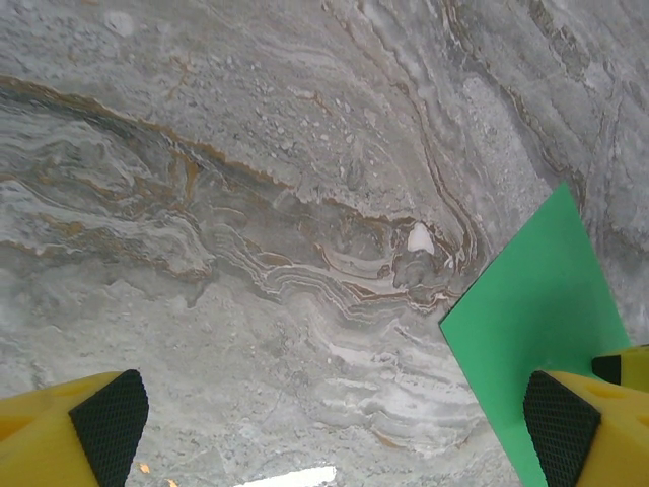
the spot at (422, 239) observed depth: 23.6 centimeters
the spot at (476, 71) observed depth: 27.7 centimeters
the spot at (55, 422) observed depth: 6.6 centimeters
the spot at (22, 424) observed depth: 6.9 centimeters
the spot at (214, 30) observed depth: 17.8 centimeters
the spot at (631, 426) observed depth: 6.4 centimeters
